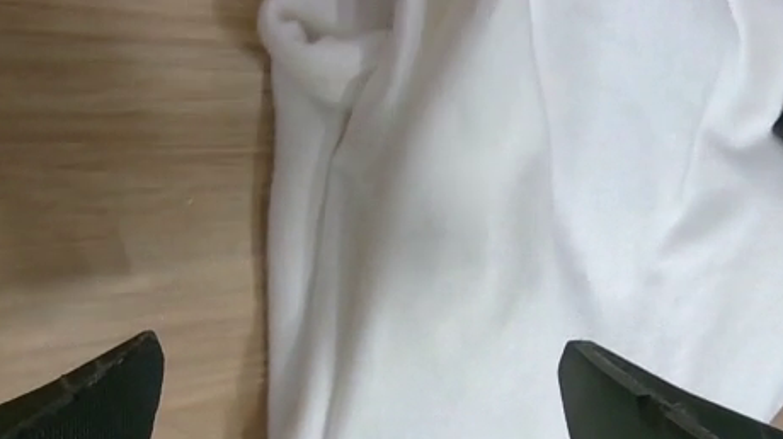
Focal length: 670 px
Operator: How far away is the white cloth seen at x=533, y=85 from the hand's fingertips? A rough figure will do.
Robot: 8 cm.
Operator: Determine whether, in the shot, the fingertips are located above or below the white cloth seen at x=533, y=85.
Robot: Below.
